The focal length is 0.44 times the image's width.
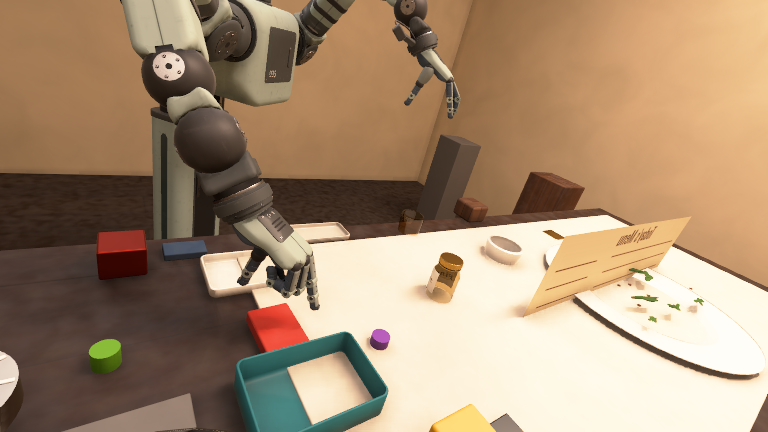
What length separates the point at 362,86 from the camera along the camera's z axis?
9.670ft

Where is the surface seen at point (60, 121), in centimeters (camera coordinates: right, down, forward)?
(-185.0, -54.0, 202.0)

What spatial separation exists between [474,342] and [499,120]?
2755 millimetres

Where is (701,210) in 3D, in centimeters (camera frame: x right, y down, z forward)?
(176.0, -3.0, 195.8)

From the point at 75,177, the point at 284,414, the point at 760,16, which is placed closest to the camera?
the point at 284,414

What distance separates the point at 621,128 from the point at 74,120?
3.32 m

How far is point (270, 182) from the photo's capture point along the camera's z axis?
110.74 inches

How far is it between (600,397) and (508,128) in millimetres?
2690

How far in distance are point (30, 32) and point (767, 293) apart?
3.27m

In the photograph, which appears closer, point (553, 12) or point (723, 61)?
point (723, 61)

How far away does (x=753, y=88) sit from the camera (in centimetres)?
177.7

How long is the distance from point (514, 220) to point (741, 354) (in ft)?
1.89

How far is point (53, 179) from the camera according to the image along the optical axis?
2064mm

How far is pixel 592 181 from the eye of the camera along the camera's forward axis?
240.5 centimetres

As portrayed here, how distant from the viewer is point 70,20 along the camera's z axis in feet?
6.08

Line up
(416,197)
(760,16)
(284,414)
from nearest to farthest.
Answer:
(284,414)
(760,16)
(416,197)

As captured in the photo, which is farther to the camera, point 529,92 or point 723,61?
point 529,92

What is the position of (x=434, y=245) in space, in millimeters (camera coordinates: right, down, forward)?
(115, 67, 803)

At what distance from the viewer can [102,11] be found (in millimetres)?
1901

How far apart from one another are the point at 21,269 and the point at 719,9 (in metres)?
2.89

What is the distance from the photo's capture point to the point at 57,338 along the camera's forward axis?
386mm

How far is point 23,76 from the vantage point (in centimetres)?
185.6

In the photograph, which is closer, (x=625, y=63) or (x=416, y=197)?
(x=625, y=63)
